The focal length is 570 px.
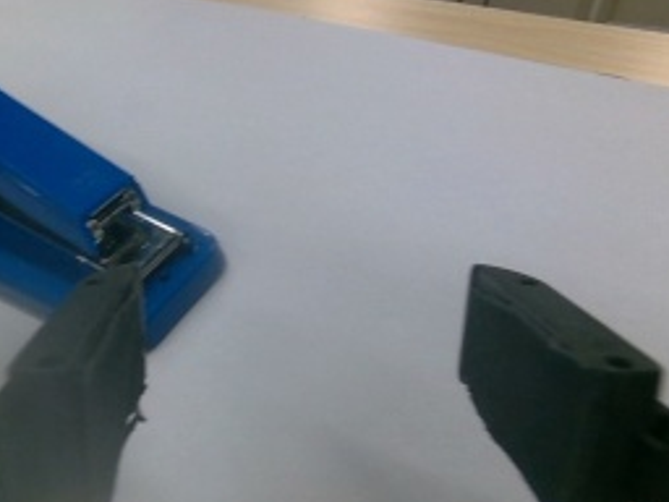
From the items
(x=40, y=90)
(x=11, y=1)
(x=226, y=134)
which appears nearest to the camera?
(x=226, y=134)

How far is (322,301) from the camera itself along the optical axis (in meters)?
0.174

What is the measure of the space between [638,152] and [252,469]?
0.183m

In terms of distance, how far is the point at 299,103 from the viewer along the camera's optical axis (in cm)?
25.5

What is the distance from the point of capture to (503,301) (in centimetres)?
8.9

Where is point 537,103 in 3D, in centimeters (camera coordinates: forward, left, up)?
(25.3, -8.3, 6.1)

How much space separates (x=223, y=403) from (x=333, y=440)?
30 mm

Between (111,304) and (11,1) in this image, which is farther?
(11,1)

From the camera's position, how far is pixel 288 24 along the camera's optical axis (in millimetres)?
313

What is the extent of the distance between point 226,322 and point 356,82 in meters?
0.147

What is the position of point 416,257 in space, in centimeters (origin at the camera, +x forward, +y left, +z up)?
(18.7, -2.5, -0.2)

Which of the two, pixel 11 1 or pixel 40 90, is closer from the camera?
pixel 40 90

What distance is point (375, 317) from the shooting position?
17.0cm

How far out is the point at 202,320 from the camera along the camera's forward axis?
0.549 ft

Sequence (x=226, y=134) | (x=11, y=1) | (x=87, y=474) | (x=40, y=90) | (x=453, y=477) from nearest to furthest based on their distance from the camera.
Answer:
(x=87, y=474) < (x=453, y=477) < (x=226, y=134) < (x=40, y=90) < (x=11, y=1)

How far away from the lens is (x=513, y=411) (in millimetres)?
87

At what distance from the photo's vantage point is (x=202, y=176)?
218mm

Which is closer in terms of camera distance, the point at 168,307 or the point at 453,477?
the point at 453,477

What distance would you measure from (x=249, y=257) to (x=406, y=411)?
7.2cm

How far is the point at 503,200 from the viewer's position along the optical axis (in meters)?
0.207

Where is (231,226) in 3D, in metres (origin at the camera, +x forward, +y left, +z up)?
(0.198, 0.037, 0.009)

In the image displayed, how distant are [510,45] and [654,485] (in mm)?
308

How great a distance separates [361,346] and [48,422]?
0.108 metres
